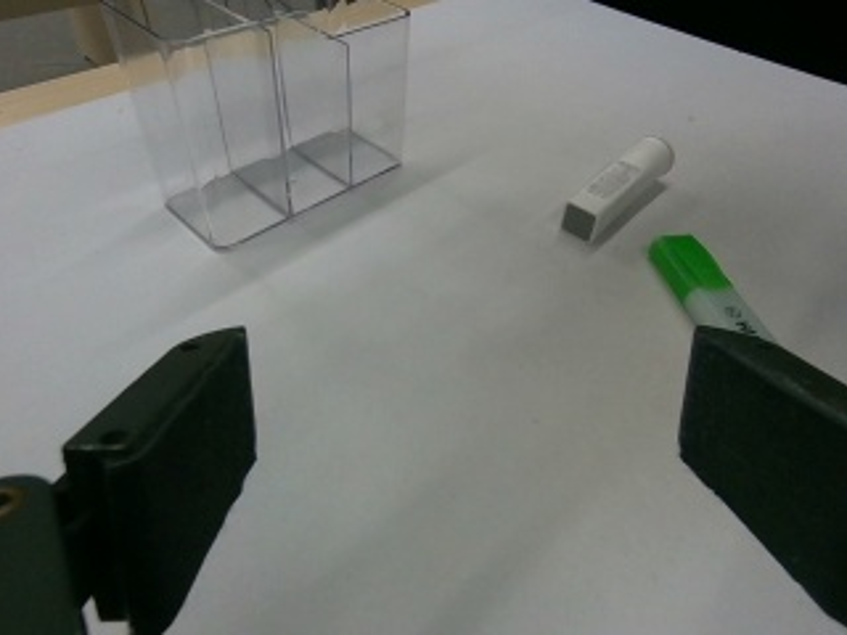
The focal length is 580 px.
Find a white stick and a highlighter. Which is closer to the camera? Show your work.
White stick: pixel (615, 186), depth ≈ 30.6 cm
Highlighter: pixel (713, 295), depth ≈ 26.1 cm
Compare the depths: 26.1 < 30.6
Closer: highlighter
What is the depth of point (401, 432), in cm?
21.8
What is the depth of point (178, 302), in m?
0.258
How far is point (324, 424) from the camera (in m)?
0.219
